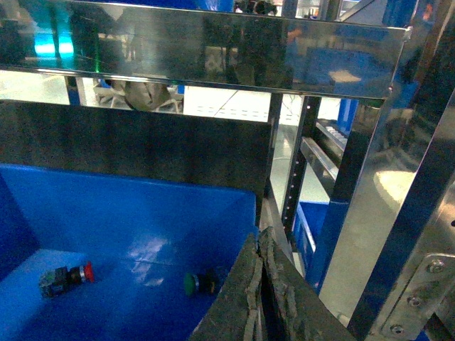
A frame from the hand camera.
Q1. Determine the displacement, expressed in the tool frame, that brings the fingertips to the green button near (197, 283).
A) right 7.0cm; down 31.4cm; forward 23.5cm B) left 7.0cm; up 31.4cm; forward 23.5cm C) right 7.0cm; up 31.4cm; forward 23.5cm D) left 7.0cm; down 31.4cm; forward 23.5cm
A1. D)

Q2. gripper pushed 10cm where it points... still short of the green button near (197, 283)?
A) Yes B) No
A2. A)

